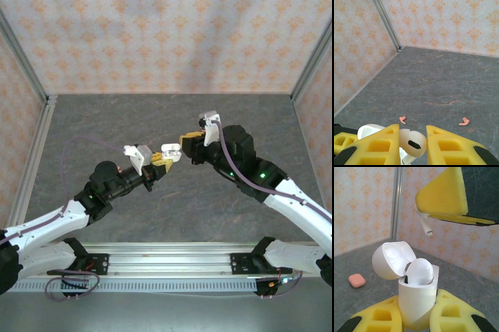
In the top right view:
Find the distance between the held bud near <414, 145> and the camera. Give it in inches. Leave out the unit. 3.3
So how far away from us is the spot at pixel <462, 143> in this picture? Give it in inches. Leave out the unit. 2.6
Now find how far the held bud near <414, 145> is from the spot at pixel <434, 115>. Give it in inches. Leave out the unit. 15.5
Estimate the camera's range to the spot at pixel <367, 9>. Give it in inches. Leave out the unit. 27.7
